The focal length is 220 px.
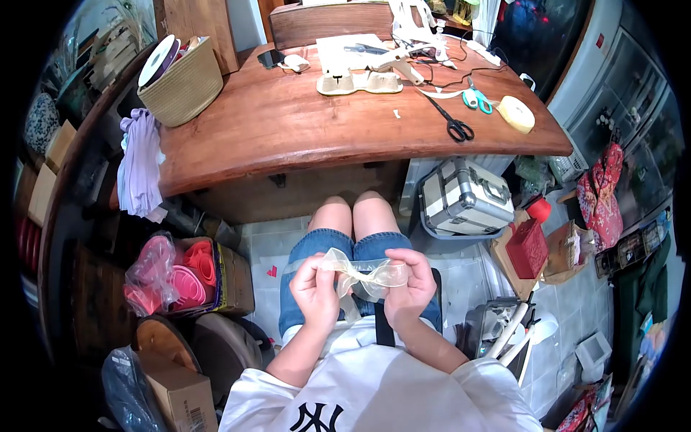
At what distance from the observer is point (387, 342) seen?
0.343 meters

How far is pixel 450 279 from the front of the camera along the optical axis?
103.7cm

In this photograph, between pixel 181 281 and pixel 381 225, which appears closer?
pixel 381 225

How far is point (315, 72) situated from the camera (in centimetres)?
55.4

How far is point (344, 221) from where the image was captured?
608mm

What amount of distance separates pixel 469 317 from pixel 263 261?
109.8 centimetres

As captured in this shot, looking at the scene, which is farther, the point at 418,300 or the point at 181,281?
the point at 181,281

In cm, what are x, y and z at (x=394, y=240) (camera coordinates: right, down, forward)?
(10.0, 8.4, 54.8)

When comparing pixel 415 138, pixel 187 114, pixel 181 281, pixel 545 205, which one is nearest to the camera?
pixel 415 138

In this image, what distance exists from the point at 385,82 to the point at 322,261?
44.9 centimetres

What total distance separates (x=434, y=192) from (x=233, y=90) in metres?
0.745

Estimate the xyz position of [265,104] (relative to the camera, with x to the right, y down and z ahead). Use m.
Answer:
(-0.230, -0.262, 0.495)

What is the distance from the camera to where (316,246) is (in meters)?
0.535

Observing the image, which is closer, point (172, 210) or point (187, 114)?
point (187, 114)

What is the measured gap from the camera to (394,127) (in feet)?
1.459

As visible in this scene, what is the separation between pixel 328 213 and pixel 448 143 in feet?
1.143

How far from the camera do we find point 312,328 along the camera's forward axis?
269 mm

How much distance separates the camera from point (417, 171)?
832 millimetres

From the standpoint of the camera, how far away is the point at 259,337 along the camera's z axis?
0.859 metres

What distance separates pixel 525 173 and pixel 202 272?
4.464 ft

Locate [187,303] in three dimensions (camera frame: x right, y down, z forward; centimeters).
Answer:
(-62.5, 36.0, 59.8)

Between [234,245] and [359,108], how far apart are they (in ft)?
3.362

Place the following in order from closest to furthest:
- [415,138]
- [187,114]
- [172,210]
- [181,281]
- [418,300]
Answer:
1. [418,300]
2. [415,138]
3. [187,114]
4. [181,281]
5. [172,210]
